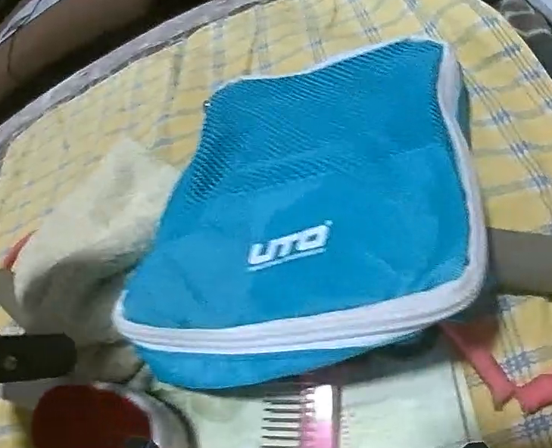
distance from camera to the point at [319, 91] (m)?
I'd say 0.282m.
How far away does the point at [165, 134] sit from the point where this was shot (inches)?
Close to 14.5in.
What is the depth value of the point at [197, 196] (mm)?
The camera is 259mm from the point at [197, 196].
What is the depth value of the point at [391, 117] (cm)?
Its depth is about 22.5cm.
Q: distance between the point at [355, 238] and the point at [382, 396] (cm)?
The distance is about 6.8cm.
